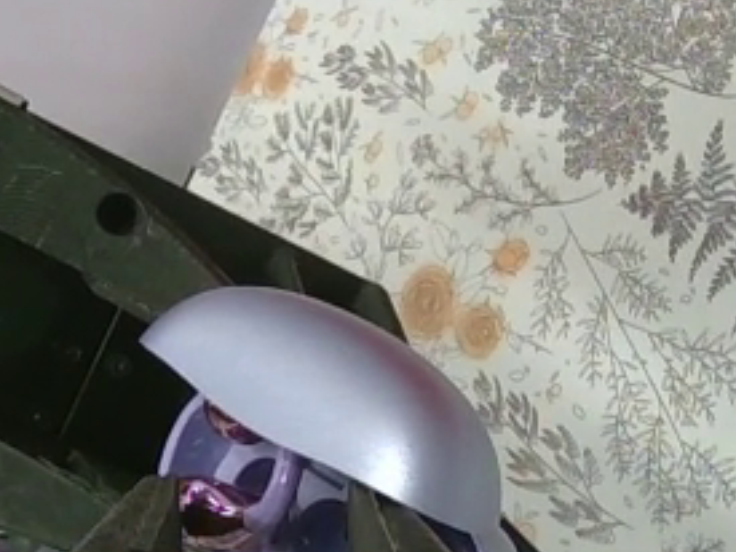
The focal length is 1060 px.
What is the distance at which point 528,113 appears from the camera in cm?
54.2

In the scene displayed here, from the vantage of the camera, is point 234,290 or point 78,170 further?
point 78,170

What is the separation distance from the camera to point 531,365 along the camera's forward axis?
50.4cm

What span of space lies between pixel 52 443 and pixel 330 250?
422 millimetres

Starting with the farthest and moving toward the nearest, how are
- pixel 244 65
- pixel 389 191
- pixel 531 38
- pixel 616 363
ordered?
1. pixel 244 65
2. pixel 389 191
3. pixel 531 38
4. pixel 616 363

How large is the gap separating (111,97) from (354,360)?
65.7cm

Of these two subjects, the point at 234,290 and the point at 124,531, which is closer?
the point at 124,531

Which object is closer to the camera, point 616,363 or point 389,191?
point 616,363

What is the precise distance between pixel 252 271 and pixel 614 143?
1.036 feet

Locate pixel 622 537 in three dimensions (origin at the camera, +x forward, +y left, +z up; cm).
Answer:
(45.0, -10.7, -11.1)

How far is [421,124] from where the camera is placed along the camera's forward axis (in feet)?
1.956

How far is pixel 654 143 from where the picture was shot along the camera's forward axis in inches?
19.09

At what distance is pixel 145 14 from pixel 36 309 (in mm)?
564

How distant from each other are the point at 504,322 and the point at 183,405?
1.028 ft

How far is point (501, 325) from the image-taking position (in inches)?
20.58

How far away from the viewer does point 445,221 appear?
1.856ft

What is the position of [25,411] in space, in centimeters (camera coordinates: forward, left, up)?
(21.5, 7.2, -2.8)

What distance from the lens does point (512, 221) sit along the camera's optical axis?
0.532 meters

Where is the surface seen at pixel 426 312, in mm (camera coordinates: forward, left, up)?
(560, -30, -20)

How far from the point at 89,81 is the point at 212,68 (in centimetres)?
9.4

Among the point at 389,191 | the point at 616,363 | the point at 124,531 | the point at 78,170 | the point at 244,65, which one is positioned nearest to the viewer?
the point at 124,531

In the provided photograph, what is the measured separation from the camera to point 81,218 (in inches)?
7.61

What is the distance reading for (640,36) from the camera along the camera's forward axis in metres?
0.503
